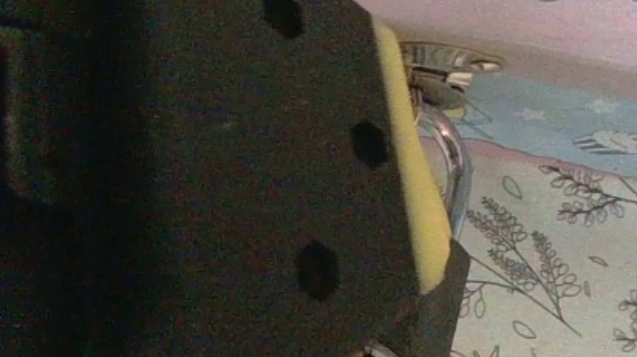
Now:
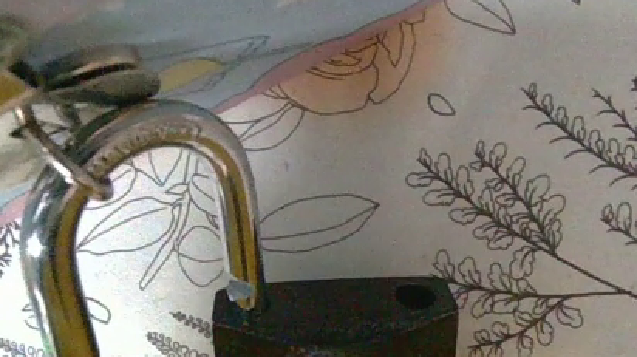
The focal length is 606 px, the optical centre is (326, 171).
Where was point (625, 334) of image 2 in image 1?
out of view
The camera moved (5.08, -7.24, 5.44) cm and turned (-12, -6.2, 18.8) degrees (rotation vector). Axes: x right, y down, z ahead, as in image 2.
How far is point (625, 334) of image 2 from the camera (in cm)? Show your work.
Same point in image 1: out of view, so can't triangulate
Depth ≈ 9.3 cm
